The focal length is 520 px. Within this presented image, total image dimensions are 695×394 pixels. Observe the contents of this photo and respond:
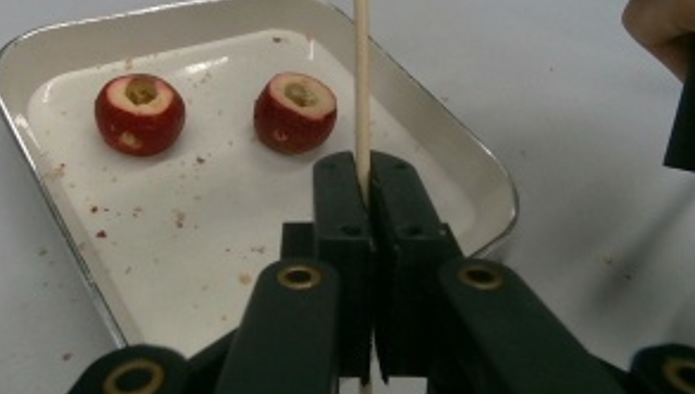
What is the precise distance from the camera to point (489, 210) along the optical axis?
20.3cm

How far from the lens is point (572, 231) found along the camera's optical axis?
223 millimetres

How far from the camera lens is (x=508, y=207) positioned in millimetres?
194

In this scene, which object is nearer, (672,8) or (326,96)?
(672,8)

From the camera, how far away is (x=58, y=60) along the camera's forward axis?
17.9 centimetres

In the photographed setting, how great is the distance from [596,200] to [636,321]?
0.193 ft

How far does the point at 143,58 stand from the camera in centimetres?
20.2

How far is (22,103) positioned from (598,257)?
8.92 inches

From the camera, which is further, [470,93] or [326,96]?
[470,93]

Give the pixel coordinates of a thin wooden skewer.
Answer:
[361,24]

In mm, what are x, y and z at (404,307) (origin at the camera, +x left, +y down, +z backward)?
(-8, 15, -72)

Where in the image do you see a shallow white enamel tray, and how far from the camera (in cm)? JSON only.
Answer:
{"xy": [27, 60], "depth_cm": 16.9}

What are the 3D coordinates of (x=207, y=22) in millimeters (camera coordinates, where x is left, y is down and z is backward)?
(61, -76, -216)

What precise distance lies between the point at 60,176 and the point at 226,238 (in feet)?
0.187

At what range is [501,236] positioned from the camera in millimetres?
181

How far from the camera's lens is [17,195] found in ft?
0.499

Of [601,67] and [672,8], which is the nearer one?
[672,8]

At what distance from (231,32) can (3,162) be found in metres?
0.110

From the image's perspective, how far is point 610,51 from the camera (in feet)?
1.128
